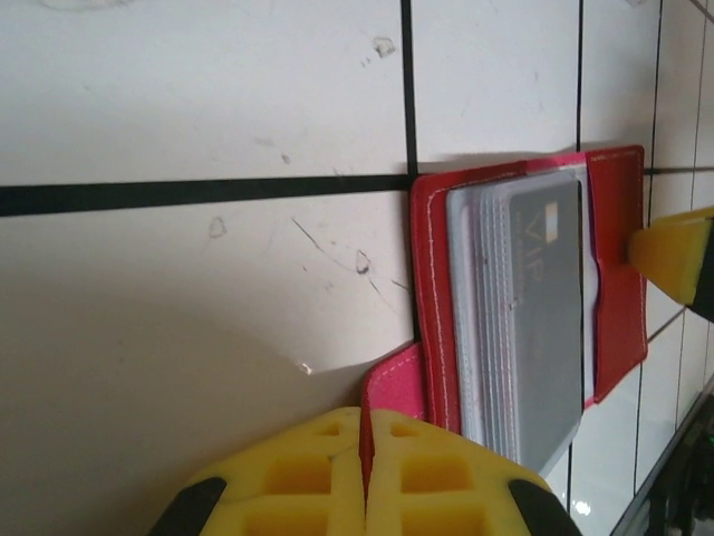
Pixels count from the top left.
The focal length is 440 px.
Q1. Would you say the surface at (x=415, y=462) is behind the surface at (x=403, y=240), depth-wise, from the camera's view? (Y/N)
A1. N.

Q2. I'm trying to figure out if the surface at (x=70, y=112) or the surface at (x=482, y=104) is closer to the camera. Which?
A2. The surface at (x=70, y=112).

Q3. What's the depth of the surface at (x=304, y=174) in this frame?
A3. 8.7 cm.

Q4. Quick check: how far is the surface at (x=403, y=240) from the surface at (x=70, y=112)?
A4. 7.1 cm.

